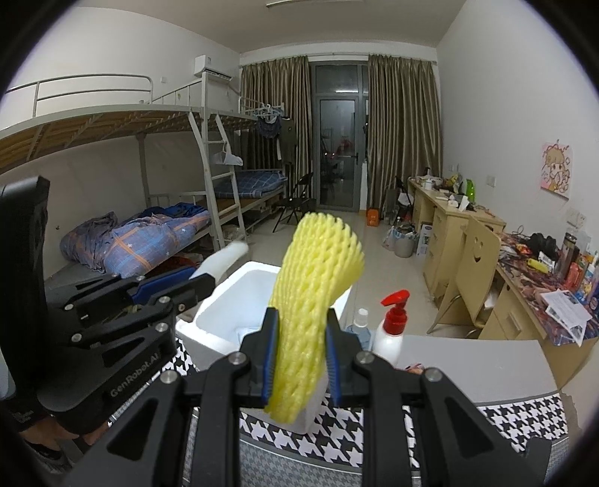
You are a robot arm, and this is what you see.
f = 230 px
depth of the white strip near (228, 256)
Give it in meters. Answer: Depth: 0.20 metres.
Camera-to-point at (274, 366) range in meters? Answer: Its depth is about 0.09 metres.
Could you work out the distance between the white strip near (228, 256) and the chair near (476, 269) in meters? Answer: Roughly 1.11 metres in a straight line.
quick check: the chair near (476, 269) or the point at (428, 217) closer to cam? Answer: It looks like the chair near (476, 269) is nearer.
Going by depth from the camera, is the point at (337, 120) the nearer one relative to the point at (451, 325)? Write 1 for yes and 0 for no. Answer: 0
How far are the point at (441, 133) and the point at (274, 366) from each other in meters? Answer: The distance is about 3.88 metres.
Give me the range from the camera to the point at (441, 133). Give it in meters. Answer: 2.66 metres from the camera.
